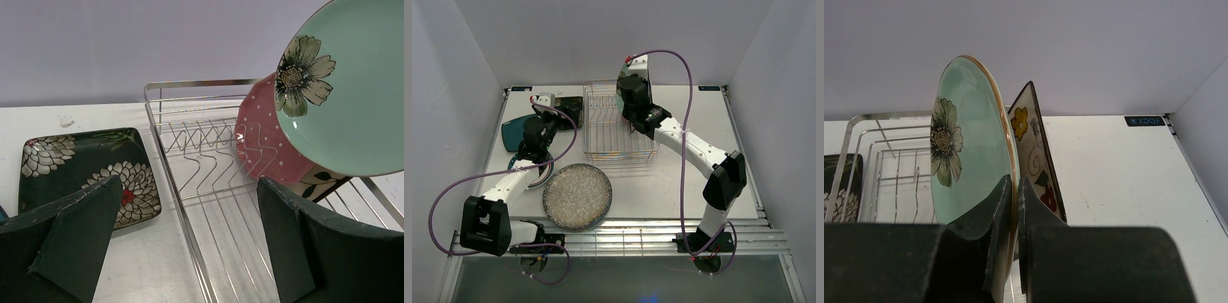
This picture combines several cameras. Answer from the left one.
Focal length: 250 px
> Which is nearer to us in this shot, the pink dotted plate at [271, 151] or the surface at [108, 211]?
surface at [108, 211]
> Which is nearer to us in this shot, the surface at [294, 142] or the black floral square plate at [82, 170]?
surface at [294, 142]
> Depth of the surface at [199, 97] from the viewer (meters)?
0.577
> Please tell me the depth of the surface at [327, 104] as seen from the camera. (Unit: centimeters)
30.2
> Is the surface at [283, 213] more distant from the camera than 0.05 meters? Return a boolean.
true
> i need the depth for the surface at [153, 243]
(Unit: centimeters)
37.0
